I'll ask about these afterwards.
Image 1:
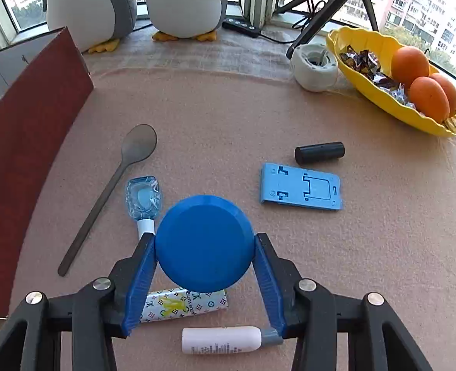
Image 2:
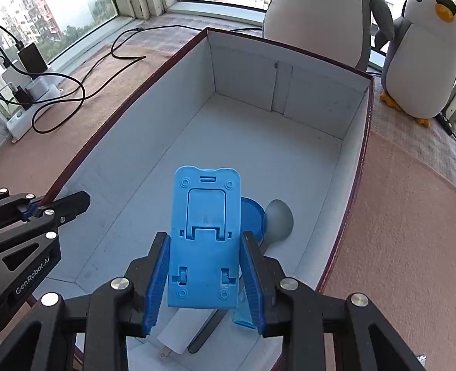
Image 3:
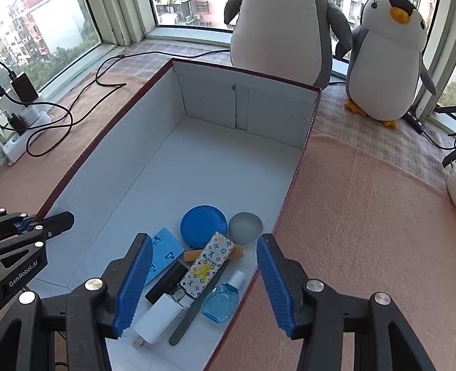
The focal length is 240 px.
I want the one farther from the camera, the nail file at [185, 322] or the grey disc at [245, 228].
The grey disc lies farther out.
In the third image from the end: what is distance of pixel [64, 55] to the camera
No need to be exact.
19 centimeters or so.
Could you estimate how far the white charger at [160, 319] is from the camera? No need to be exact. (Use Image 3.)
I'd estimate 18 centimeters.
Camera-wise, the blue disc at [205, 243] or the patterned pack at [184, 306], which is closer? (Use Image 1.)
The blue disc is closer to the camera.
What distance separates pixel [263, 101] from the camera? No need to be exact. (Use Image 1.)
About 26 centimeters from the camera.
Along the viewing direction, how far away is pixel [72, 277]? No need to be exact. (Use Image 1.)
Depth: 16 centimeters.
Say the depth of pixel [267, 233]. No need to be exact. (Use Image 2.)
Roughly 22 centimeters.
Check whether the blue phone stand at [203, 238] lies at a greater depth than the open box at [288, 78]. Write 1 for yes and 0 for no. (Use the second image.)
0
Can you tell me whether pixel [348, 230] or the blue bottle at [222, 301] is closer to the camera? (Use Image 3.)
Closer: the blue bottle at [222, 301]
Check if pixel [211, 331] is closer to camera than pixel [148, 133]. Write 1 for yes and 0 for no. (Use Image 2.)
1
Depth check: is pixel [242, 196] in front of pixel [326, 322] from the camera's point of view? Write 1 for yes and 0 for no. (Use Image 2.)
0
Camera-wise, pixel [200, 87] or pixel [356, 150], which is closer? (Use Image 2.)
Pixel [356, 150] sits closer.
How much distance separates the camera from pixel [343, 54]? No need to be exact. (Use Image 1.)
Depth: 26 centimeters.
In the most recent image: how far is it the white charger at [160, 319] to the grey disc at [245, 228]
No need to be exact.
Estimated: 13 centimeters.
